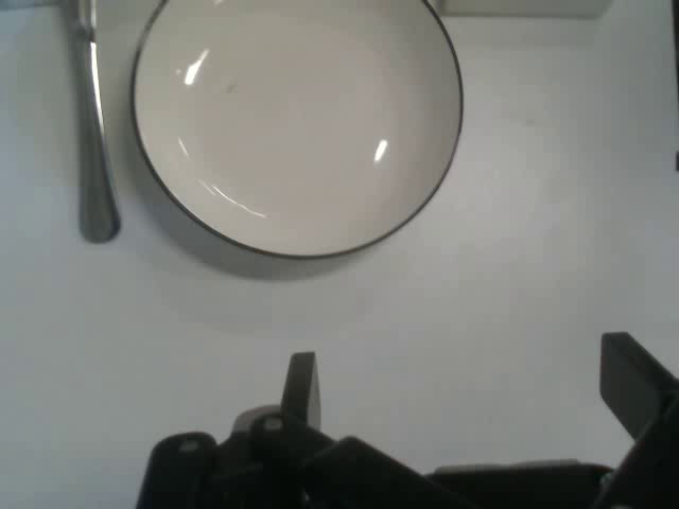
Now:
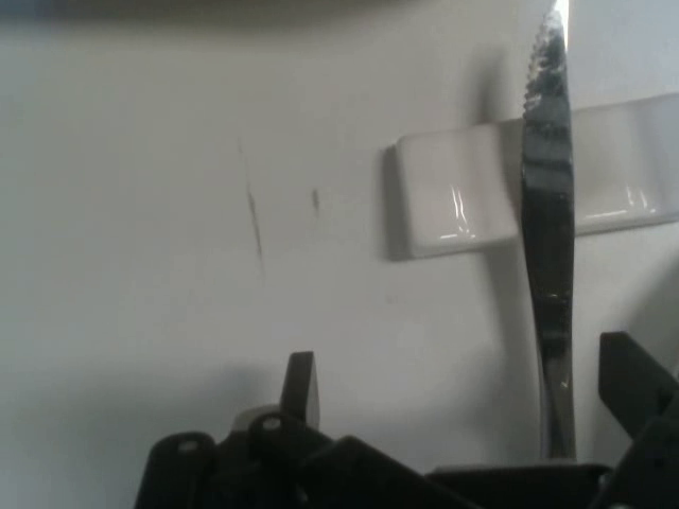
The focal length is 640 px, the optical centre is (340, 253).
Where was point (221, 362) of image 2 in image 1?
out of view
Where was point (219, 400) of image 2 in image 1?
out of view
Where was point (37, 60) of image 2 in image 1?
out of view
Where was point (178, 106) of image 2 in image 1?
out of view
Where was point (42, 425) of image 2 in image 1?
out of view
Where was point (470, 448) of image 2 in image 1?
[48, 118]
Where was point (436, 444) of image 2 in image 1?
[27, 117]
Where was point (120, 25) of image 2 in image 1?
out of view
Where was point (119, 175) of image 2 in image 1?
out of view
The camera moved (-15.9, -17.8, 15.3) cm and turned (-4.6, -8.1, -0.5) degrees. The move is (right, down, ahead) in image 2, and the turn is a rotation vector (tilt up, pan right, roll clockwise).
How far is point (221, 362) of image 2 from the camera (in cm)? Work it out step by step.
Match in image 1: out of view, so can't triangulate
Depth by eye ~ 23.6 cm
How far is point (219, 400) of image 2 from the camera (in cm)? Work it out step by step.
Match in image 1: out of view, so can't triangulate
Depth by eye ~ 23.5 cm
